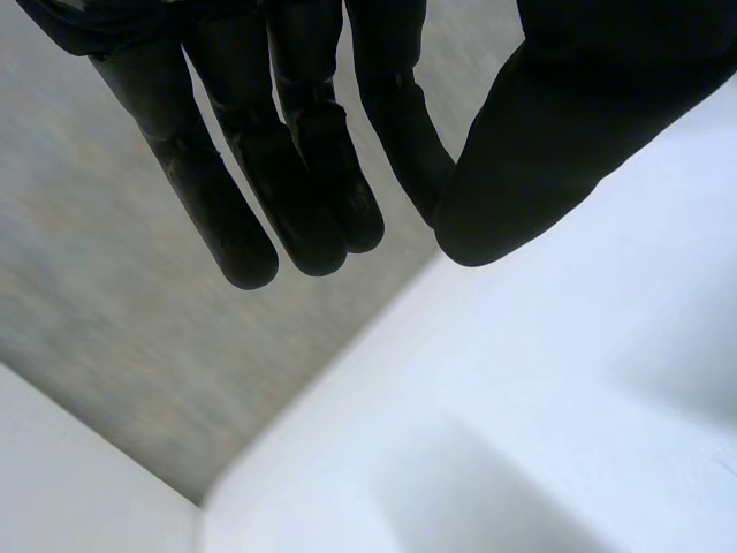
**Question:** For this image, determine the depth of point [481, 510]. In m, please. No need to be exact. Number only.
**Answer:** 0.32

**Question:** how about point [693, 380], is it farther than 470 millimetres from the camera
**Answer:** No

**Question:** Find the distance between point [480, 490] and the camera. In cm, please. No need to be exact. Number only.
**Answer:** 33

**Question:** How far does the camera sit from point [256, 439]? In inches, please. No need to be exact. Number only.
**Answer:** 27

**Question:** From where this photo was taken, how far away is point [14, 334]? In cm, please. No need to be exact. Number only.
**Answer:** 58

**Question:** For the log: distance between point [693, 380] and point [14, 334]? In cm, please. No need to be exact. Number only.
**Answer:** 72

